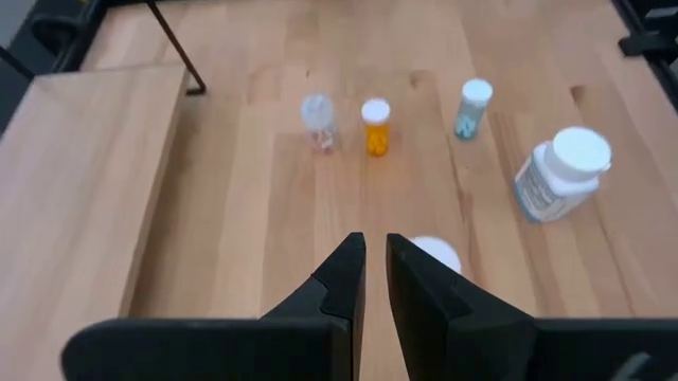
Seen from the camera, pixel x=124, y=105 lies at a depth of 37cm.
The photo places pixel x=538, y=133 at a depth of 35cm.
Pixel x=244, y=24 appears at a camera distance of 49cm.
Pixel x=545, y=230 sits 30cm from the camera.
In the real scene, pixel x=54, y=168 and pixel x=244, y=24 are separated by 30cm, point to point.
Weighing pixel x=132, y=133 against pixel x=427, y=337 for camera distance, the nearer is pixel x=427, y=337.
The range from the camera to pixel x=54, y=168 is 34cm.
